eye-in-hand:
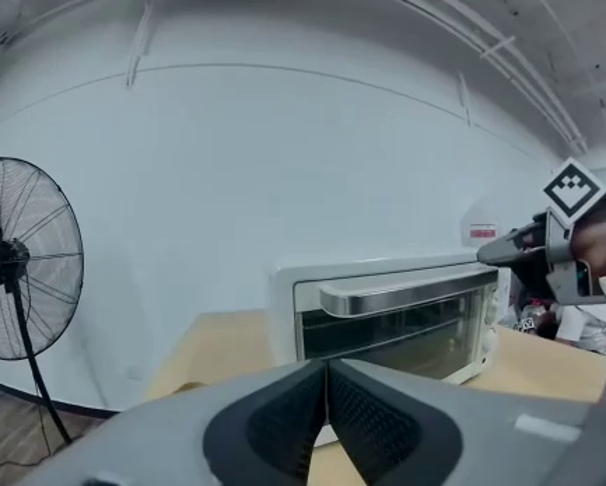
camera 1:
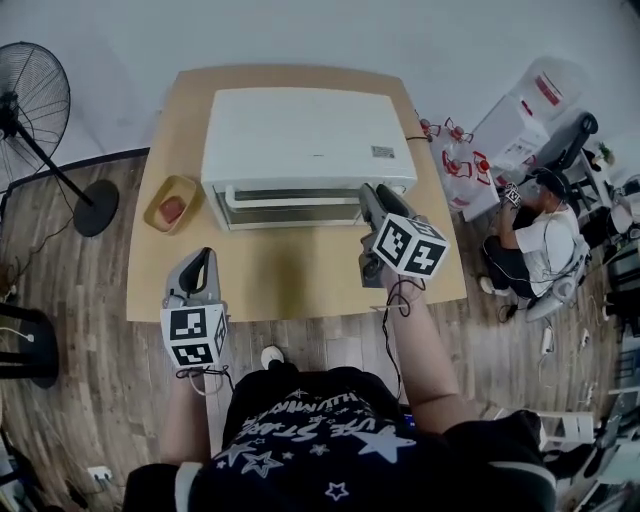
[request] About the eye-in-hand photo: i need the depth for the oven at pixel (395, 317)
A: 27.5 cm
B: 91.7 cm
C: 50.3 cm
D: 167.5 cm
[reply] A
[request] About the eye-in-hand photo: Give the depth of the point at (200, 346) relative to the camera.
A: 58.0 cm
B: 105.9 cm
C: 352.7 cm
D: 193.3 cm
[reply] A
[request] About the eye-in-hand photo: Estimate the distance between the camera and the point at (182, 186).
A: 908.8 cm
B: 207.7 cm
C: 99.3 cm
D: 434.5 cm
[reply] C
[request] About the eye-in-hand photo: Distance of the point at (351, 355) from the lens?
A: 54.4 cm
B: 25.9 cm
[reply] B
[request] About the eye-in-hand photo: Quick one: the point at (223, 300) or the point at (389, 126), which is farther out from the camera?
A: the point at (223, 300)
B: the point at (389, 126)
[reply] B
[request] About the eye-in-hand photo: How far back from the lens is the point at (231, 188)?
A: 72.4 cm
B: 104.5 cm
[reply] B
